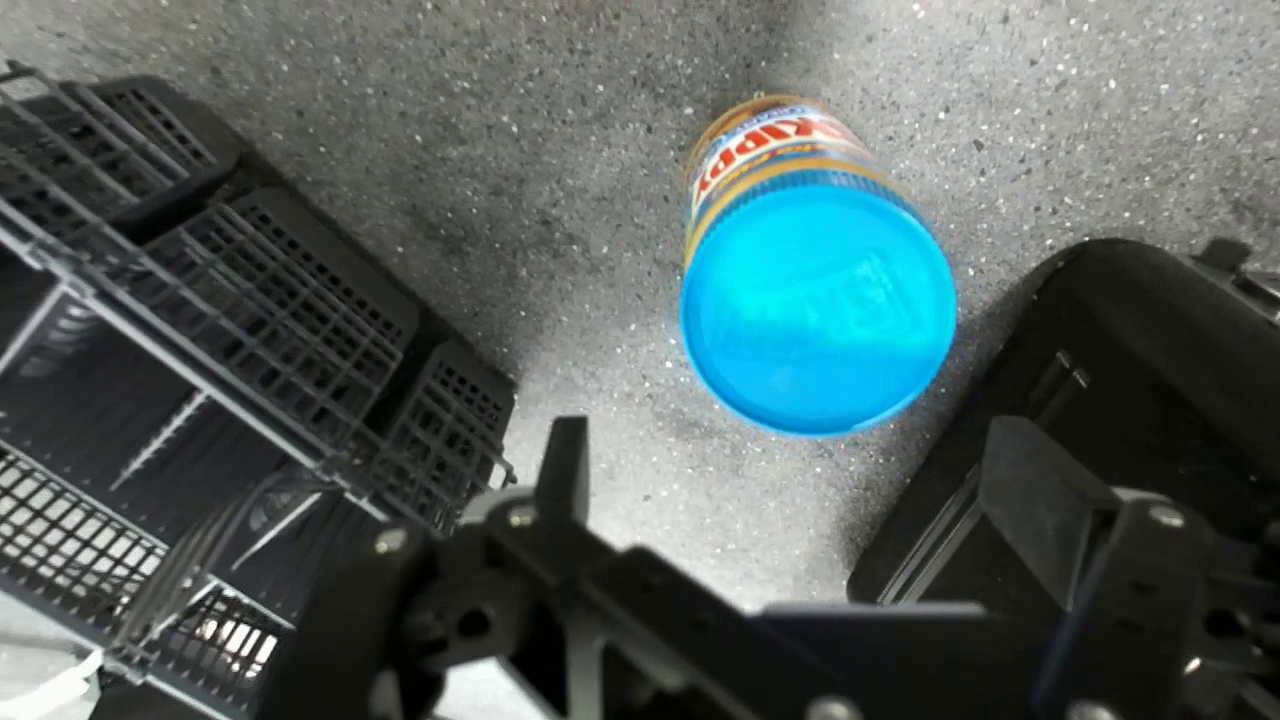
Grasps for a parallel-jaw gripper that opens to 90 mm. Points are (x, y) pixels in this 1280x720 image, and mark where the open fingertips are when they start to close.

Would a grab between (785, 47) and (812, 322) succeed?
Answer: No

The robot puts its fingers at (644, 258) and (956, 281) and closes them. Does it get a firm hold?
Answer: Yes

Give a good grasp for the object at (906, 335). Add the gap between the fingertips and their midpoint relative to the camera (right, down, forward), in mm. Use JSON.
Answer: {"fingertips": [[652, 334], [960, 218]], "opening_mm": 89, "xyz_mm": [43, -23, 205]}

